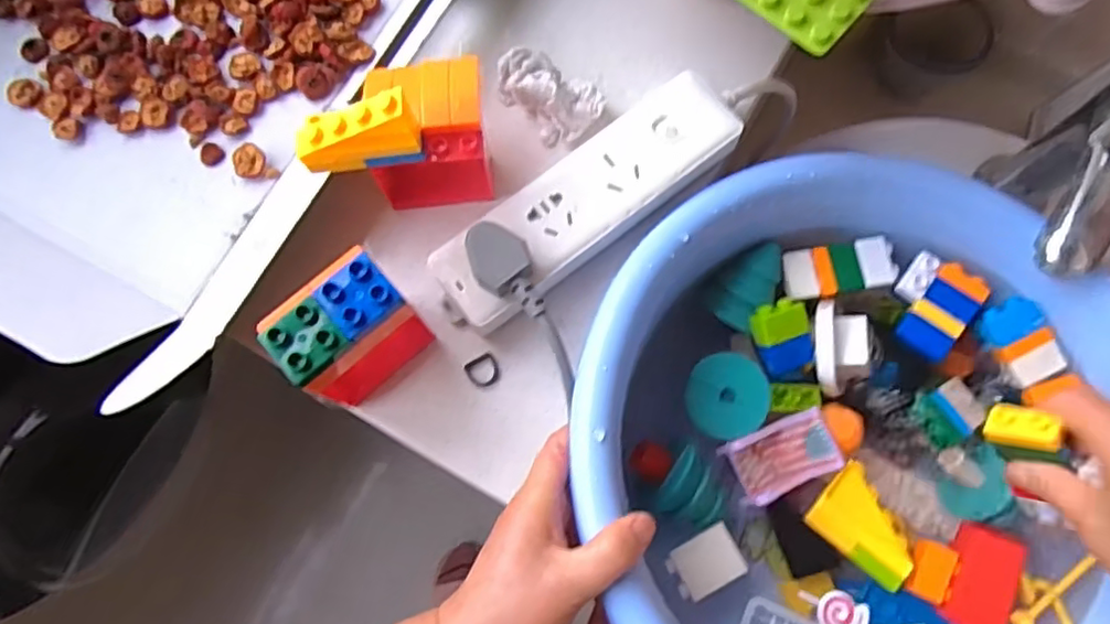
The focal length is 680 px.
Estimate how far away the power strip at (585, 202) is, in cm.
41.5
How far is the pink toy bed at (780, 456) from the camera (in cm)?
43.5
